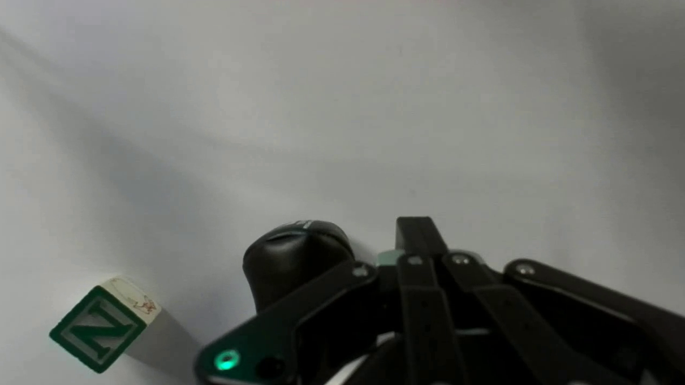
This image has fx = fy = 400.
- est. distance the spot at pixel (146,98) to the letter block at (100,328): 11.7 cm
- viewer distance to the letter block at (100,328): 17.6 cm
- range to the spot at pixel (146,98): 21.4 cm
- lens-to-spot at pixel (251,137) distance: 22.6 cm
